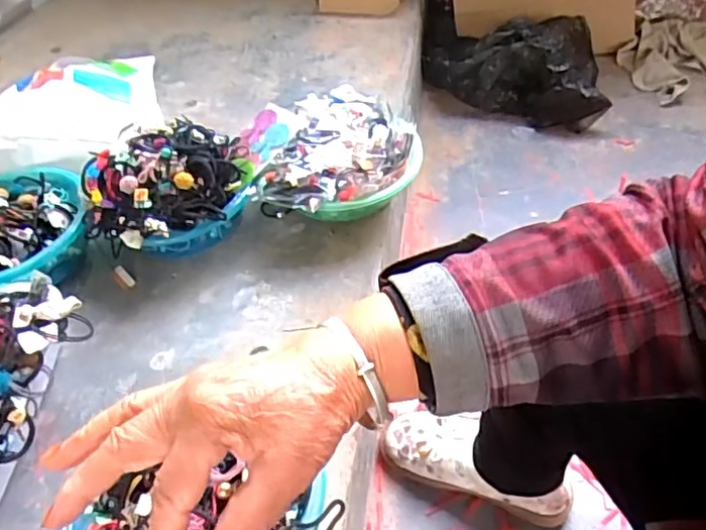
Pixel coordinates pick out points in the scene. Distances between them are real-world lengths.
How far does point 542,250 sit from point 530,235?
0.045 ft

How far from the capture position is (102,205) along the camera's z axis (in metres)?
0.759

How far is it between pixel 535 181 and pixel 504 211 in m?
0.128

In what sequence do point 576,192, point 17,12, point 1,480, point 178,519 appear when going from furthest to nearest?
1. point 17,12
2. point 576,192
3. point 1,480
4. point 178,519

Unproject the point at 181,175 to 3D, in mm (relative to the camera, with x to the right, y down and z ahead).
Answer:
(-215, -113, 746)

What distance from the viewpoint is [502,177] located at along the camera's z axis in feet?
3.947

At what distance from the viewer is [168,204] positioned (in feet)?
2.435

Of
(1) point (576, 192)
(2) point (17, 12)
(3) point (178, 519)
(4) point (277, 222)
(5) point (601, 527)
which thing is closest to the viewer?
(3) point (178, 519)

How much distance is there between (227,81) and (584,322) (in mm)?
1039

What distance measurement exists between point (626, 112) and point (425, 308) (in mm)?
1197

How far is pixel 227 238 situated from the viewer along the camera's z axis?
0.845 meters

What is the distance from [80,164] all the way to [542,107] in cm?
91.7

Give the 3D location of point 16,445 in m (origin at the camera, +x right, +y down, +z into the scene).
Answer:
(-0.318, 0.170, 0.579)

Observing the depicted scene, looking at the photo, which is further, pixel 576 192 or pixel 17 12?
pixel 17 12

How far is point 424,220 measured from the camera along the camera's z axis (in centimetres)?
112.1

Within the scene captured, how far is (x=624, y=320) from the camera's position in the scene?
305 mm

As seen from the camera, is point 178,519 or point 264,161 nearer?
point 178,519

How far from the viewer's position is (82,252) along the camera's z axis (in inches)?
32.13

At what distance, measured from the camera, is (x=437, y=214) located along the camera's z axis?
1.134 meters

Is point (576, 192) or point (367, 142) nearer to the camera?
point (367, 142)

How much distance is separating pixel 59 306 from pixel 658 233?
0.589 m

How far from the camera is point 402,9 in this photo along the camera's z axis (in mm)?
1327

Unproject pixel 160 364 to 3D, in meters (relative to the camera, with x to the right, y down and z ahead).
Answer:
(-0.228, 0.118, 0.720)
